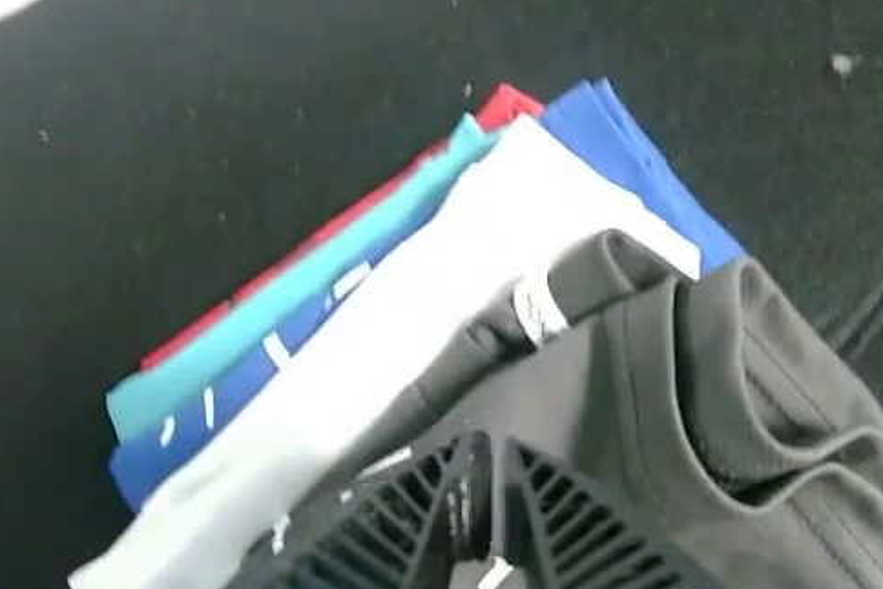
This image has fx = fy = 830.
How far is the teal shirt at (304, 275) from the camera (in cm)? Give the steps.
Actual span ≈ 14.8 cm
Endpoints: (114, 421), (487, 135)
Apparent span = √((487 - 114)² + (421 - 135)²) = 470 px
Distance = focal length · actual span / apparent span = 830 · 14.8 / 470 = 26.1 cm
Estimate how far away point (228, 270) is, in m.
0.303
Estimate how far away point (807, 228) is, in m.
0.276
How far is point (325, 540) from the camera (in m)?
0.102
